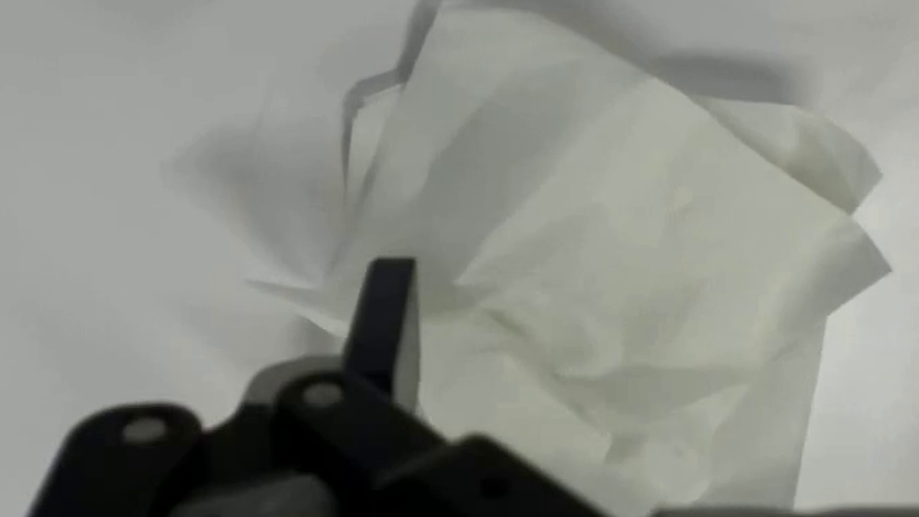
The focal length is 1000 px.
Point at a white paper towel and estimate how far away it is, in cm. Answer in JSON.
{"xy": [633, 242], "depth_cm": 24.9}
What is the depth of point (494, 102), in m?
0.232
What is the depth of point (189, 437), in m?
0.106
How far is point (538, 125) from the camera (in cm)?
23.5
